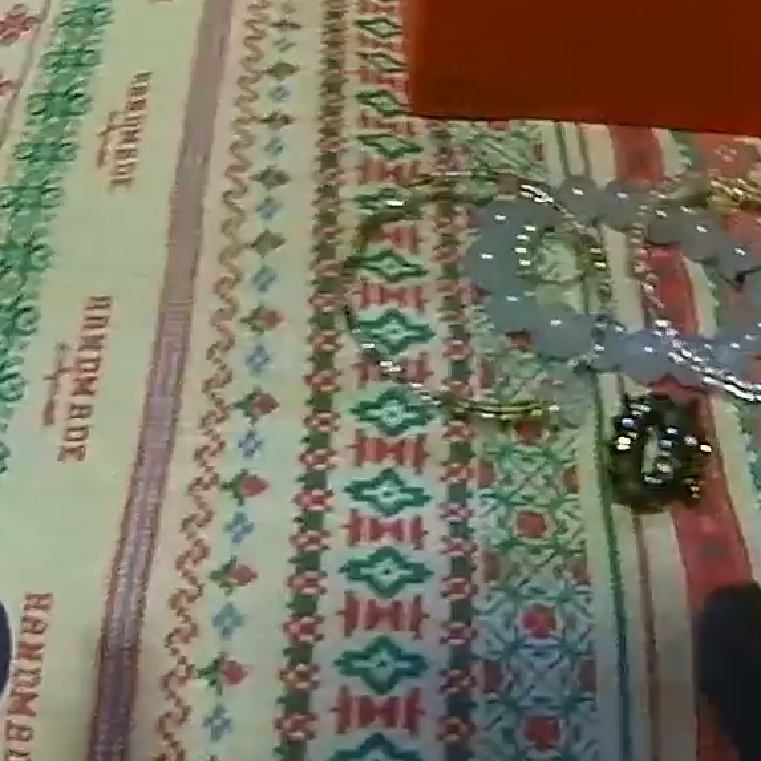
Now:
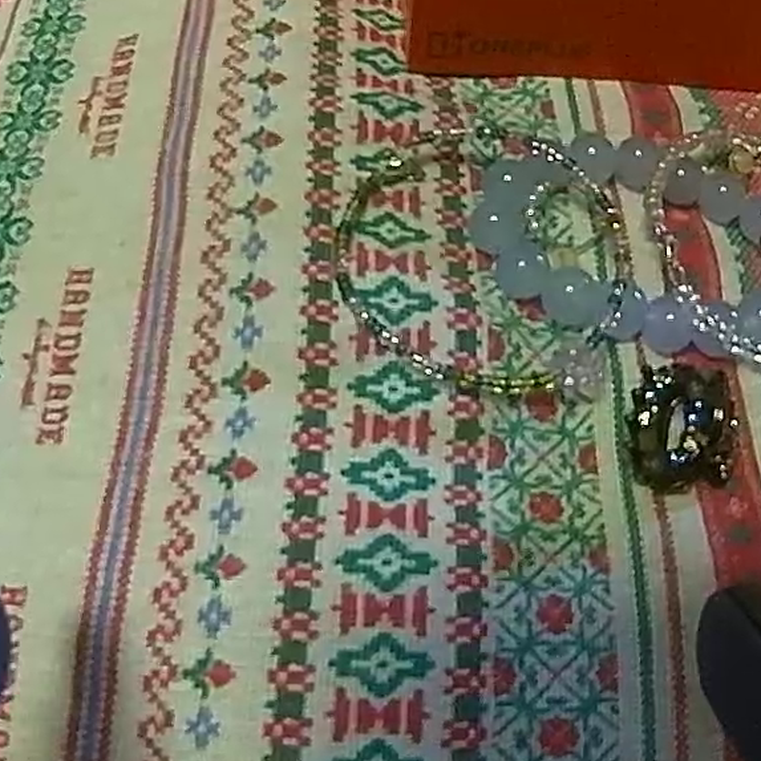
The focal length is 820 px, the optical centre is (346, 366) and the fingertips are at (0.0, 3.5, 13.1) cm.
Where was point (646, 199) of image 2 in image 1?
[628, 239]
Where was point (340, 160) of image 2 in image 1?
[344, 198]
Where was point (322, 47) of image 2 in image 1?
[327, 89]
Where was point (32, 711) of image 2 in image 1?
[58, 707]
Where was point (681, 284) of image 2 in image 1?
[660, 319]
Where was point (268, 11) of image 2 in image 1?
[277, 52]
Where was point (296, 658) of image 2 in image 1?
[304, 658]
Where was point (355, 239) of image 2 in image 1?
[359, 273]
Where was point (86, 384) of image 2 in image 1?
[106, 404]
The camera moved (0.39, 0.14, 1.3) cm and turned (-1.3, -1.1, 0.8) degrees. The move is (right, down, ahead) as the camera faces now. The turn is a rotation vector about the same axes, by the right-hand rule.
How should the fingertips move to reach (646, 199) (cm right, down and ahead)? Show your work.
Match in image 1: (628, 239)
Lens distortion: too large to triangulate
Estimated depth: about 17.0 cm
Right of the camera: about 6.6 cm
Down from the camera: about -3.7 cm
Offset = (right, down, depth) - fingertips = (6.6, -3.7, 17.0) - (0.0, 3.5, 13.1) = (6.6, -7.2, 3.9) cm
Would closing now pinch that exact spot? no
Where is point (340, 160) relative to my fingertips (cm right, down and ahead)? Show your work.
Match in image 1: (344, 198)
Lens distortion: too large to triangulate
Estimated depth: about 17.5 cm
Right of the camera = (x - centre x) * depth / focal length = (340 - 346) * 17.5 / 820 = -0.1 cm
Down from the camera = (y - centre y) * depth / focal length = (160 - 366) * 17.5 / 820 = -4.4 cm
Offset = (right, down, depth) - fingertips = (-0.1, -4.4, 17.5) - (0.0, 3.5, 13.1) = (-0.1, -7.9, 4.4) cm
Would closing now pinch that exact spot? no
